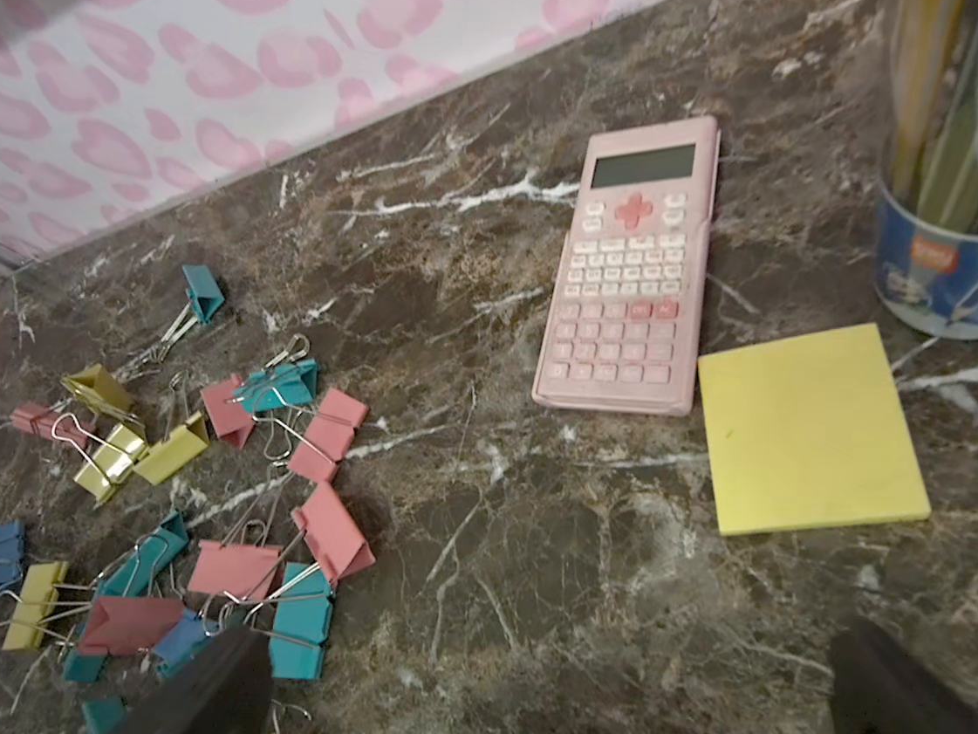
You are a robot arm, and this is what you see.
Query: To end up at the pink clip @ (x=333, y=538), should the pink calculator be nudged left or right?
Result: Left.
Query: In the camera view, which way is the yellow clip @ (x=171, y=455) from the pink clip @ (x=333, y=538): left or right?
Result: Left.
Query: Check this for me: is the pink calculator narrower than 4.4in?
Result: Yes.
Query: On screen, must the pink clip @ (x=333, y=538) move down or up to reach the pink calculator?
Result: Up.
